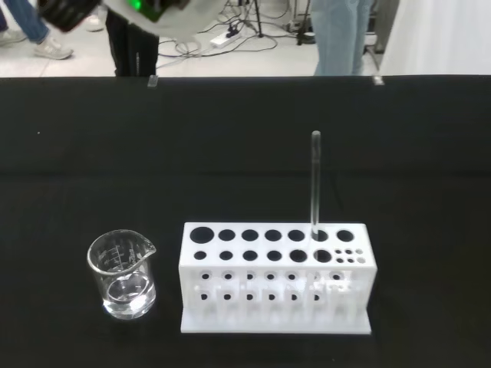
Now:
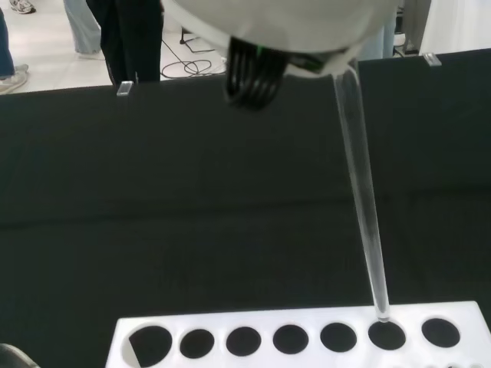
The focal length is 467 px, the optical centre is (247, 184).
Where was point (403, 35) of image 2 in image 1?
[375, 36]
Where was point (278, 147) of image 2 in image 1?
[266, 135]
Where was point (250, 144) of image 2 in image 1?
[247, 131]
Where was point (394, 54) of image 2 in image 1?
[365, 54]
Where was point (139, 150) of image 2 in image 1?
[170, 130]
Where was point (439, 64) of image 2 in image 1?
[383, 84]
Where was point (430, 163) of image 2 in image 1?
[364, 154]
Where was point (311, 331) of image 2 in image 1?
[283, 232]
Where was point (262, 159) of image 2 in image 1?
[255, 143]
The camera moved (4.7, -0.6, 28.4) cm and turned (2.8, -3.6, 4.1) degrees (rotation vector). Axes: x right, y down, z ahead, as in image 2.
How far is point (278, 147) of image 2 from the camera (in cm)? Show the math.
Match in image 1: (266, 135)
Lens distortion: small
Corrected for the turn = (266, 135) rotated by (-2.8, 3.6, -4.1) degrees = (293, 156)
Parallax in x = 293 - 278 = 15 px
Pixels from centre = 293 - 247 = 46 px
Depth = (focal length * move right - pixels from centre * move ahead) / parallax = (467 * 4.7 - 46 * 28.4) / 15 = (2194.9 - 1306.4) / 15 = 888.5 / 15 = 59.2 cm
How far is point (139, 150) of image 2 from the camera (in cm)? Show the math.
Match in image 1: (170, 130)
Lens distortion: small
Corrected for the turn = (170, 130) rotated by (-2.8, 3.6, -4.1) degrees = (197, 158)
Parallax in x = 197 - 139 = 58 px
Pixels from centre = 197 - 247 = -50 px
Depth = (focal length * move right - pixels from centre * move ahead) / parallax = (467 * 4.7 - (-50) * 28.4) / 58 = (2194.9 - (-1420)) / 58 = 3614.9 / 58 = 62.3 cm
